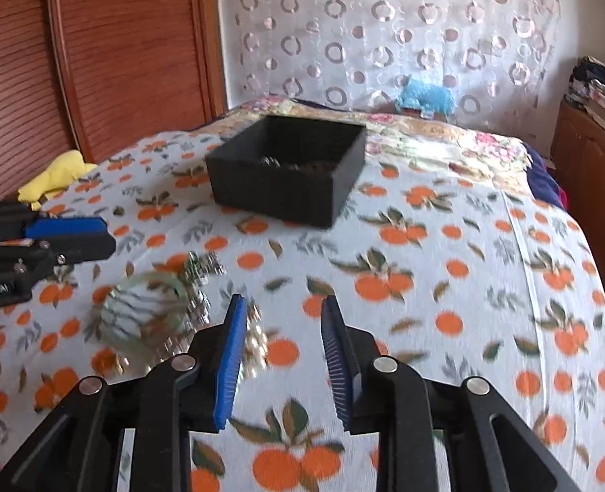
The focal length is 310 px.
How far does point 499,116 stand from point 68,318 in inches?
88.77

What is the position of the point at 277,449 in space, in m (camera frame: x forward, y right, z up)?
(0.140, -0.012, -0.110)

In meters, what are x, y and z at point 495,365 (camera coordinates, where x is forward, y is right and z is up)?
(0.167, 0.129, -0.080)

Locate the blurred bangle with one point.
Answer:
(144, 309)

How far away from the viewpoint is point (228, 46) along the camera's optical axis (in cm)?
198.9

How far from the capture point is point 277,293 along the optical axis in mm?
225

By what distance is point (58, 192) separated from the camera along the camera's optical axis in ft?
1.840

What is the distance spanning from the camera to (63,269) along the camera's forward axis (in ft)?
0.788

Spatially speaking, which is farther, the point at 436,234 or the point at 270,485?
the point at 436,234

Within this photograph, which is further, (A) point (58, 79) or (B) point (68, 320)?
(A) point (58, 79)

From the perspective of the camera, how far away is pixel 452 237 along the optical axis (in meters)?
0.263

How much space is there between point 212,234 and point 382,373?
0.231 metres

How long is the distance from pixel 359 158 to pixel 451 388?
276 millimetres

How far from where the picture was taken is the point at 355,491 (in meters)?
0.121

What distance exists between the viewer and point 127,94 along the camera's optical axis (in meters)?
0.892

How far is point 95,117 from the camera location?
2.599 feet

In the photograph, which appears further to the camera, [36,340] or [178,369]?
[36,340]

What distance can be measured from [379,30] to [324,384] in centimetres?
211.3

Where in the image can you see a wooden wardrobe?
(34,40)
